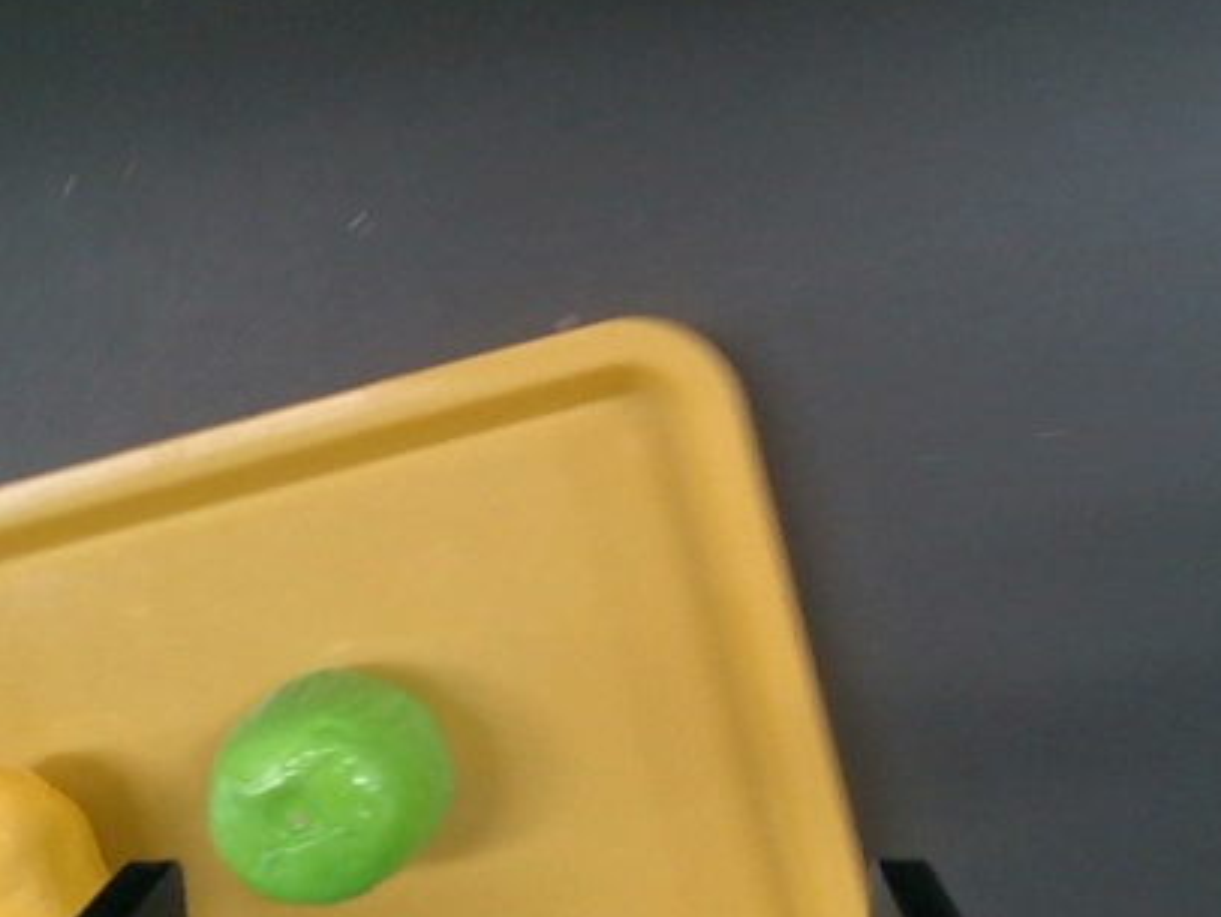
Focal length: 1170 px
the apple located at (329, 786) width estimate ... 77 millimetres
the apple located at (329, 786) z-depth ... 351 millimetres
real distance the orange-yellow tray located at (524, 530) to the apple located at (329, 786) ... 111 millimetres
